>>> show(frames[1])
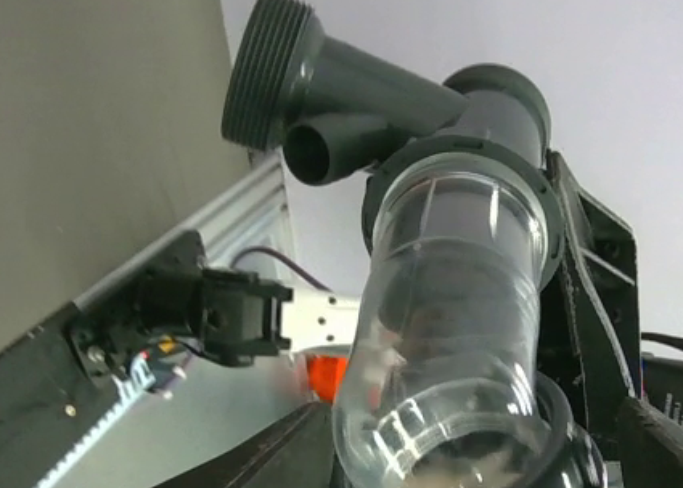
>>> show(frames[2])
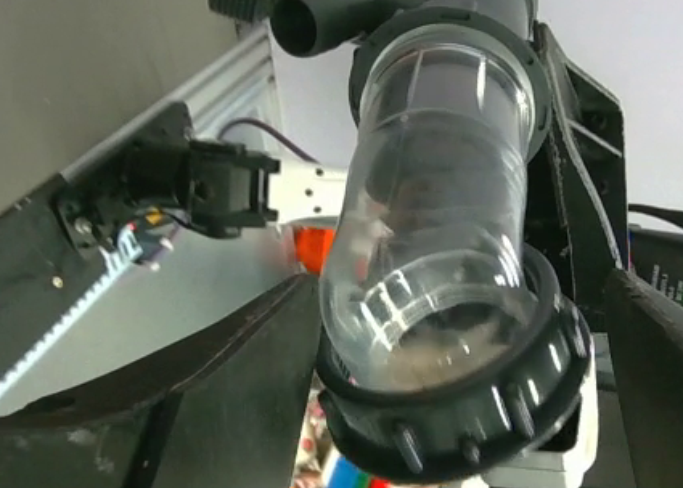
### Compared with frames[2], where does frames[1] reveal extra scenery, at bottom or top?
top

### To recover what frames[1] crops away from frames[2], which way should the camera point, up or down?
down

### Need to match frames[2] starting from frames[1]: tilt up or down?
down

